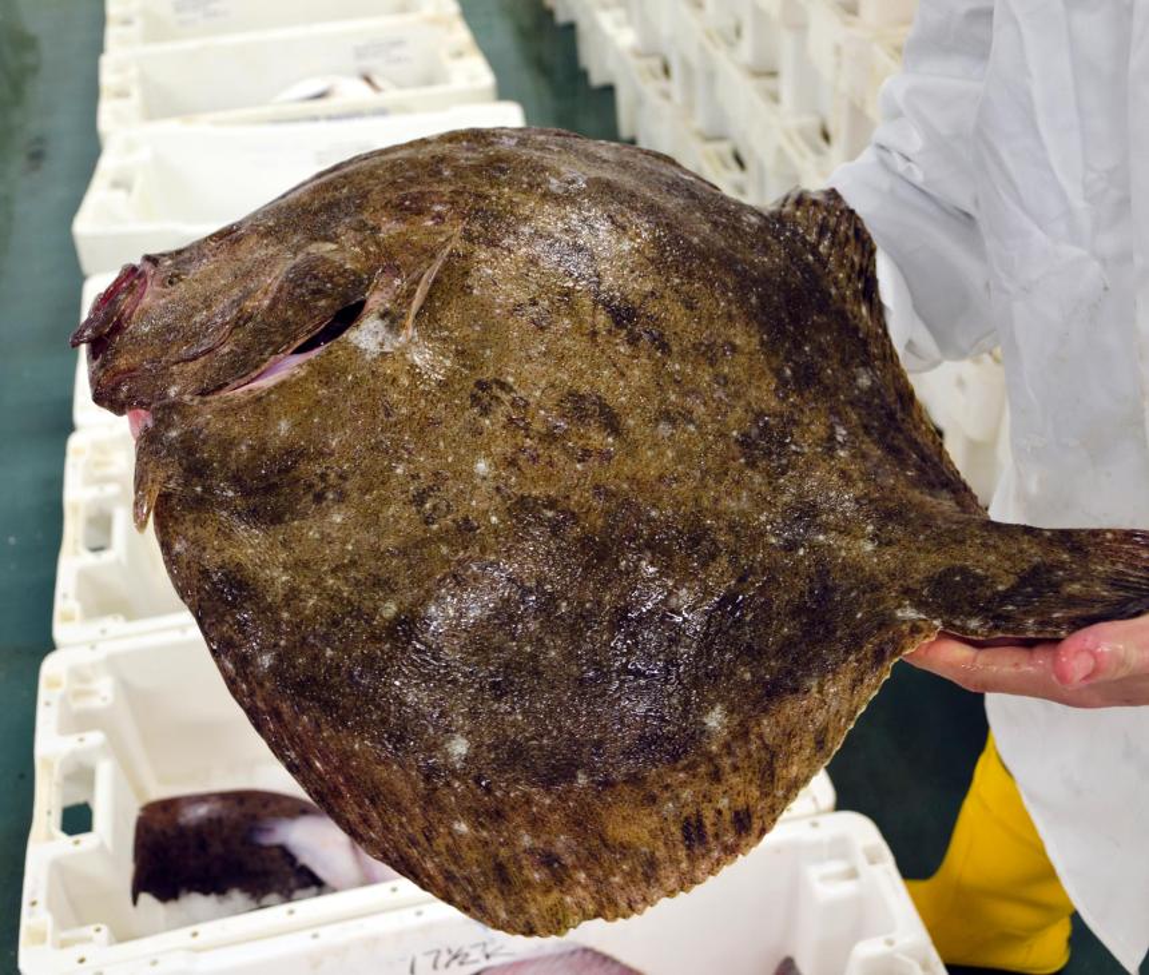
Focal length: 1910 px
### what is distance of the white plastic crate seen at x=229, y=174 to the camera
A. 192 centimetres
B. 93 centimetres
A.

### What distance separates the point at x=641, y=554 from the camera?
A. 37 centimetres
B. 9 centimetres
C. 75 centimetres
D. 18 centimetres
C.

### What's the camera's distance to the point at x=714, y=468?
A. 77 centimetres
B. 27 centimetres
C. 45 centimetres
A.

